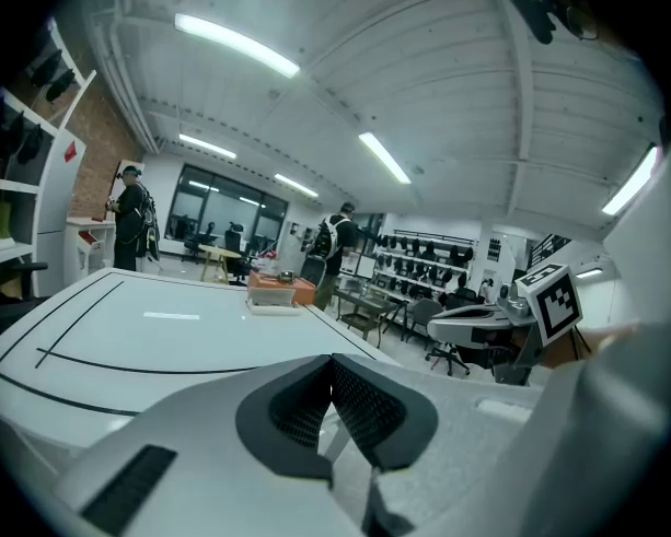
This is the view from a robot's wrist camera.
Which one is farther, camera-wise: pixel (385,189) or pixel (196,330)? For pixel (385,189) versus pixel (196,330), the deeper object is pixel (385,189).
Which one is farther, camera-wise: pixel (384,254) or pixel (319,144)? For pixel (384,254) versus pixel (319,144), the deeper object is pixel (384,254).
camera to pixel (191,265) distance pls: Pixel (191,265) appears at a camera distance of 10.8 feet.
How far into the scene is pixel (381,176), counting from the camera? From the look of it, pixel (381,176) is 10.2 feet from the camera.
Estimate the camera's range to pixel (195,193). Pixel (195,193) is at a depth of 11.5 feet.
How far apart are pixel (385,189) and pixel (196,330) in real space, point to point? The straight-line distance between pixel (385,189) and pixel (196,330) is 13.6 feet.
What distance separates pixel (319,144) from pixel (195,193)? The distance separating pixel (319,144) and pixel (195,193) is roughly 12.1 feet.
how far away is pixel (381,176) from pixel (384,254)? The straight-line distance between pixel (384,254) and pixel (381,176) is 5.4 feet.
